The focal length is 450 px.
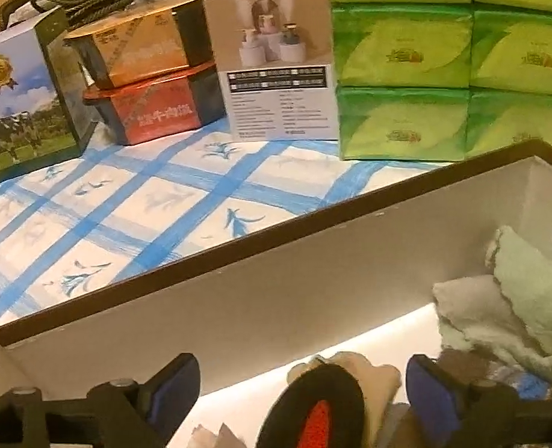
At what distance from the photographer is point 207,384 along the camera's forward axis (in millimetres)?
271

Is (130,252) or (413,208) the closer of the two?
(413,208)

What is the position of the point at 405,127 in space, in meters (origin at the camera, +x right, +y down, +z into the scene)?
(0.129, -0.099, 0.434)

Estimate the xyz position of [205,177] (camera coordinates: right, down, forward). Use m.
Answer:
(-0.077, -0.051, 0.483)

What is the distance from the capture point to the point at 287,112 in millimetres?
498

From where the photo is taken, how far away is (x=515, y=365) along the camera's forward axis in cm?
20.7

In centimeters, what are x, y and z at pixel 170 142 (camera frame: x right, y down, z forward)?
(-13.7, -10.7, 56.5)

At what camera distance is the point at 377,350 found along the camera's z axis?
285 millimetres

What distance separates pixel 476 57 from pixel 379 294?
10.12 inches

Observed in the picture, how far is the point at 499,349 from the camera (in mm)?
217

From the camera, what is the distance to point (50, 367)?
21.6cm

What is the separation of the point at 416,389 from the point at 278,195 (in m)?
0.322

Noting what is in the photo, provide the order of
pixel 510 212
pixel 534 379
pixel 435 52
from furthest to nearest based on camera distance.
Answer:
pixel 435 52, pixel 510 212, pixel 534 379

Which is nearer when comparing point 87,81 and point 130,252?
point 130,252

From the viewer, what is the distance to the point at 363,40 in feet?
1.289

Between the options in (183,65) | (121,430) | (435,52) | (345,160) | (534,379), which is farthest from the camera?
(183,65)

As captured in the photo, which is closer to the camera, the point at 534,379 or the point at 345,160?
the point at 534,379

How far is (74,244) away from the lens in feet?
1.428

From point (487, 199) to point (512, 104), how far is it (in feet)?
0.635

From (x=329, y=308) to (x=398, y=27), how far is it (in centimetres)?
27.1

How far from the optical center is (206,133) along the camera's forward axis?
0.563m

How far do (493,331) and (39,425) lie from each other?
24.3 centimetres

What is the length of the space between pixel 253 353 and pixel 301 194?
0.195 metres
